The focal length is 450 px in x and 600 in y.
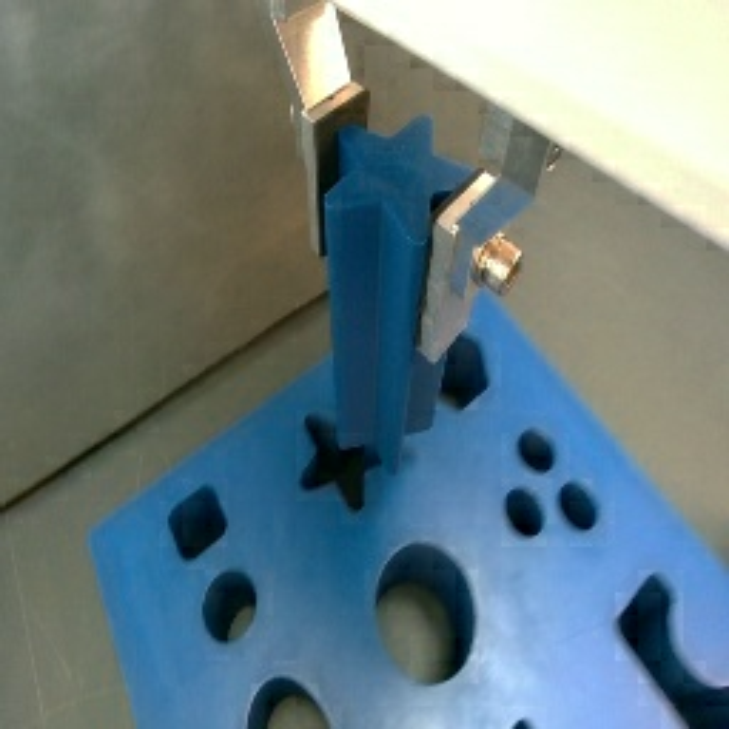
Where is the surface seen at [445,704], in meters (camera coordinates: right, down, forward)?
(0.036, 0.101, 0.176)

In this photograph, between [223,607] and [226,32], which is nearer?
[223,607]

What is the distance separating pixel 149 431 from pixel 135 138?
0.134m

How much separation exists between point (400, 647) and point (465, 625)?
0.126ft

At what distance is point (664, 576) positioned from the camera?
0.199 m

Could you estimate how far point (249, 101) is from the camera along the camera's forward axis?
285mm

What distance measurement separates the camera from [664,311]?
0.333 meters

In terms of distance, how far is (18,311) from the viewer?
9.70 inches

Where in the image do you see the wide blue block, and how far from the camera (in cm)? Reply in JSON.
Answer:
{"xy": [314, 585], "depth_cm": 19.5}

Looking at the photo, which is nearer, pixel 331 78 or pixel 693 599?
pixel 331 78

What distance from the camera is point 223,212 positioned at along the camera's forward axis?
0.945ft

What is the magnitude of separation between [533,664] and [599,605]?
37 millimetres

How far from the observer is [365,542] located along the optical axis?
0.670ft

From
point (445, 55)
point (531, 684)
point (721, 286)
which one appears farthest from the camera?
point (721, 286)

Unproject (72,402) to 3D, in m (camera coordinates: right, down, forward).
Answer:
(-0.169, 0.016, 0.264)

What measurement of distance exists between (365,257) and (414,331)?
0.023 m

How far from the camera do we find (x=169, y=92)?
26.4cm

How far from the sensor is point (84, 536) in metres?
0.253
